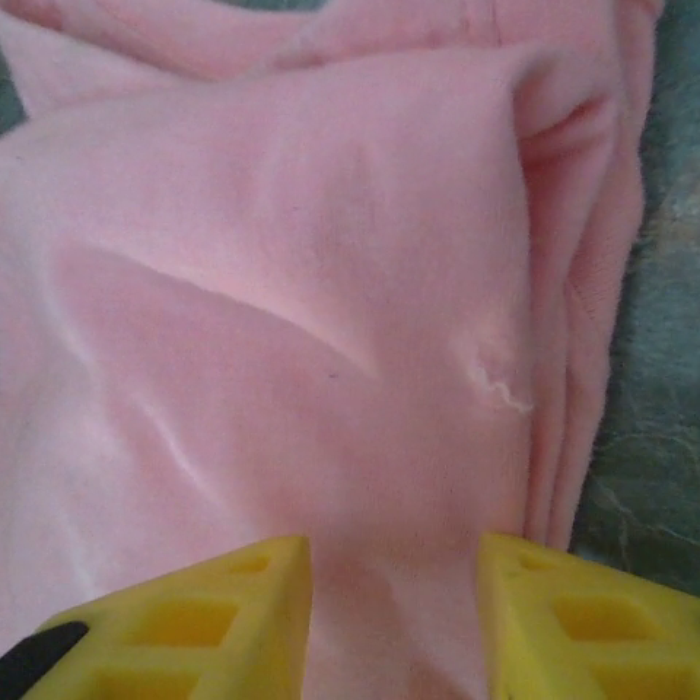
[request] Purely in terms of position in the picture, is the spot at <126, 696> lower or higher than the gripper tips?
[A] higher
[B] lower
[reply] [B] lower
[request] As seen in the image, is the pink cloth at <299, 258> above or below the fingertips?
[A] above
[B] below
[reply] [A] above
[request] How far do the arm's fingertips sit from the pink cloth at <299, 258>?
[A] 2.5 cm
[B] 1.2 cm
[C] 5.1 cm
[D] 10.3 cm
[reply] [C] 5.1 cm
